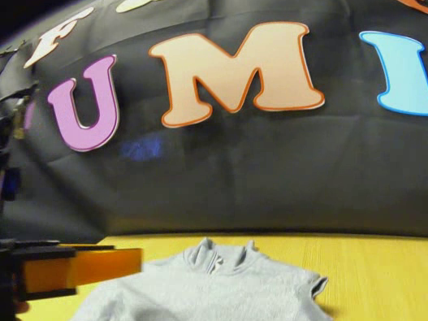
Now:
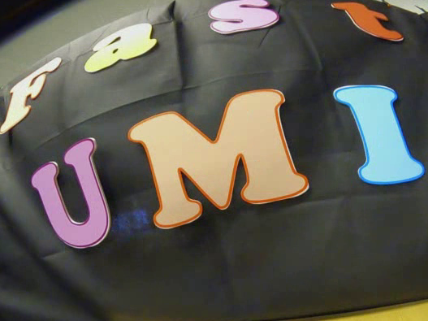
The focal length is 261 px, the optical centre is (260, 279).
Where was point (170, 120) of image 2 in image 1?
[192, 40]
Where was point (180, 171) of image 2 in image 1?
[195, 79]
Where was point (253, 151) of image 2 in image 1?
[271, 67]
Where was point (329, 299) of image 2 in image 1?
[332, 216]
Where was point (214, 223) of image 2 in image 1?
[223, 126]
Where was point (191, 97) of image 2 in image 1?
[216, 25]
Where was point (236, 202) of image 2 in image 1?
[248, 107]
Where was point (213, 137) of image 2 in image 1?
[232, 53]
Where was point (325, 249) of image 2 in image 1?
[334, 163]
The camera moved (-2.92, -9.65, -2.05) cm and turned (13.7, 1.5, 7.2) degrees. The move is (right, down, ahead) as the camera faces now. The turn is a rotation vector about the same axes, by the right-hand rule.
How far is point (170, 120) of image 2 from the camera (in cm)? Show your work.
Same point in image 1: (192, 40)
Lens distortion: too large to triangulate
Estimated depth ≈ 46.5 cm
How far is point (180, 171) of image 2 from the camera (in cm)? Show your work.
Same point in image 1: (195, 79)
Lens distortion: too large to triangulate
Estimated depth ≈ 51.6 cm
